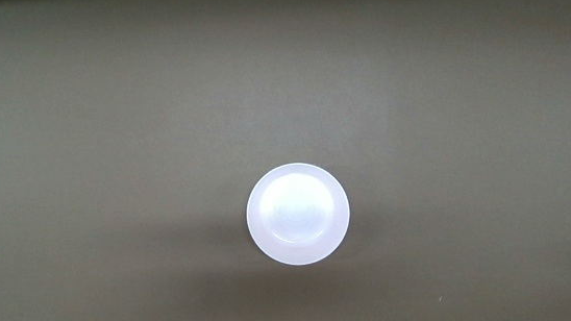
Please check if the pink bowl's width goes beyond 10 inches.
[A] Yes [B] No
B

What is the distance between the camera and the pink bowl?
[A] 37 inches [B] 116 inches [C] 21 inches [D] 65 inches
C

